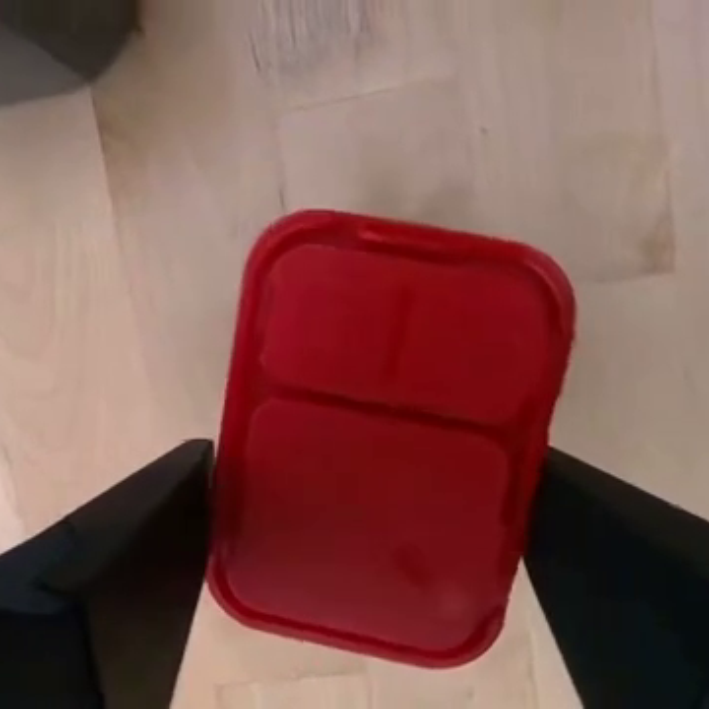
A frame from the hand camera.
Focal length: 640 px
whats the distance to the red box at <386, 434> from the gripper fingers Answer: approximately 2.1 centimetres
